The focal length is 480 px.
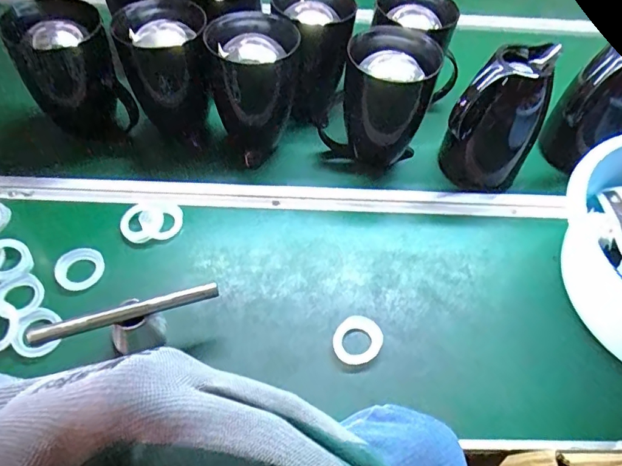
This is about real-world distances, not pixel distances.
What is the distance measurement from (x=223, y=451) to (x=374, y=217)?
60.1 cm

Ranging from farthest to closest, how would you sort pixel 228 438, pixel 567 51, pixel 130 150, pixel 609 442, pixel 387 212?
pixel 567 51 → pixel 130 150 → pixel 387 212 → pixel 609 442 → pixel 228 438

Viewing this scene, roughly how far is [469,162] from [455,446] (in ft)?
1.496

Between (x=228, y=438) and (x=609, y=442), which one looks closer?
(x=228, y=438)

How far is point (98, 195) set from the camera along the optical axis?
0.699 meters

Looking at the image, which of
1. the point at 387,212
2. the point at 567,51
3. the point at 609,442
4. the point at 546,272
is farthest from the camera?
the point at 567,51

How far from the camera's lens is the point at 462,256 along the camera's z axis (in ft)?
2.228

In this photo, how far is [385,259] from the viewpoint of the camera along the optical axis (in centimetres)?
66.6

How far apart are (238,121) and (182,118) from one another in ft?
0.409

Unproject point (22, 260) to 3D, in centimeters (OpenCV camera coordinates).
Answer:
(-37.9, 3.6, 62.9)

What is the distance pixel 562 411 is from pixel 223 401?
1.818ft

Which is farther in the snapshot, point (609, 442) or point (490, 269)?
point (490, 269)

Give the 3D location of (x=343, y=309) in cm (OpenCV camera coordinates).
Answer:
(4.2, 9.9, 62.2)

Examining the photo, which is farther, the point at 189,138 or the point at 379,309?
the point at 189,138

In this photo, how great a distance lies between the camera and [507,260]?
0.674 meters

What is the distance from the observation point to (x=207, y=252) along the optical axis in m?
0.651

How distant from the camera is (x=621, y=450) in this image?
0.526m

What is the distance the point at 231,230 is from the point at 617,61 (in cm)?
59.7

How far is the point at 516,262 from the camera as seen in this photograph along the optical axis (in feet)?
2.200

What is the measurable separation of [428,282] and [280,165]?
1.024 feet

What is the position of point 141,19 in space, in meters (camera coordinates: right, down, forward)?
(-0.253, -0.318, 0.713)

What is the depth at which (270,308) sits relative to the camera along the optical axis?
2.035 ft

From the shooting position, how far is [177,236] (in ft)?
2.201
